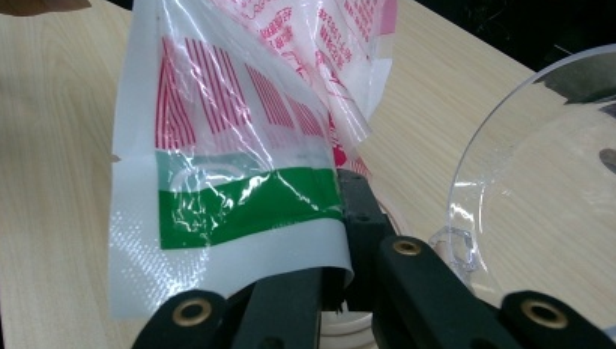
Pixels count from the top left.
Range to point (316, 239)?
~7.9 centimeters
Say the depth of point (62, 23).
~37.3 centimeters
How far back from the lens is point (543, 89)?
~10.6 centimeters
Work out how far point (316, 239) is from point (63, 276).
~19.9 centimeters
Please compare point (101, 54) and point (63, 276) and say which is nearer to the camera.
Point (63, 276)
